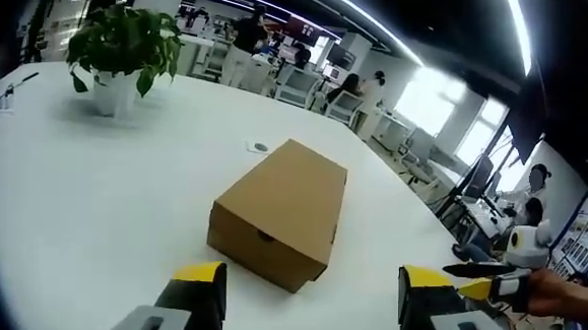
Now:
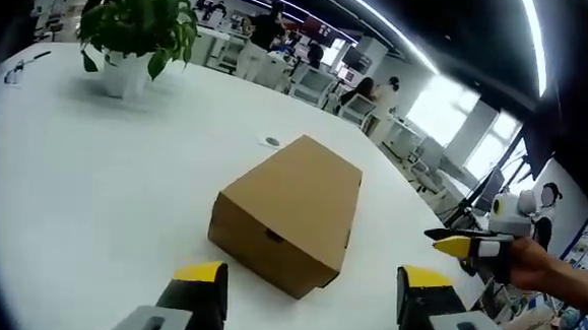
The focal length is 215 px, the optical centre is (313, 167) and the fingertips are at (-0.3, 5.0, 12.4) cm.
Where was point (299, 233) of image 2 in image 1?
[289, 233]
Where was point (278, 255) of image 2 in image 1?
[271, 254]
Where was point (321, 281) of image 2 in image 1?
[312, 275]
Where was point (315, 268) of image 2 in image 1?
[306, 263]
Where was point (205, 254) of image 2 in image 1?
[205, 256]
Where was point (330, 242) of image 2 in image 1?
[318, 238]
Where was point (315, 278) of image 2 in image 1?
[306, 273]
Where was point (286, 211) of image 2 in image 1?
[276, 213]
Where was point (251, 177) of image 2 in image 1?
[242, 184]
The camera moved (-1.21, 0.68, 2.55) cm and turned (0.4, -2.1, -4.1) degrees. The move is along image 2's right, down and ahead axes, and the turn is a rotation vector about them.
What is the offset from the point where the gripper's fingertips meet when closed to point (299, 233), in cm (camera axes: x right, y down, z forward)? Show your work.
Same point in image 1: (289, 233)
Lens distortion: small
Without the rotation = (289, 233) rotated by (-0.4, 2.1, 4.1) degrees = (292, 233)
Shift in x = 292 − 299 = -7 px, too small to triangulate
Depth ≈ 22.6 cm
Right of the camera ≈ -1.5 cm
Down from the camera ≈ 7.2 cm
Offset = (right, down, depth) − fingertips = (-1.5, 7.2, 22.6) − (-0.3, 5.0, 12.4) = (-1.2, 2.2, 10.2) cm
If I closed now, would that point be between the fingertips? no
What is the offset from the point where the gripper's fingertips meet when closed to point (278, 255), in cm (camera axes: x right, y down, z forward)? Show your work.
Same point in image 1: (271, 254)
Lens distortion: small
Without the rotation = (271, 254) rotated by (-0.4, 2.1, 4.1) degrees = (273, 252)
Shift in x = 273 − 278 = -5 px, too small to triangulate
Depth ≈ 22.2 cm
Right of the camera ≈ -3.8 cm
Down from the camera ≈ 9.7 cm
Offset = (right, down, depth) − fingertips = (-3.8, 9.7, 22.2) − (-0.3, 5.0, 12.4) = (-3.5, 4.7, 9.8) cm
If I closed now, would that point be between the fingertips? no
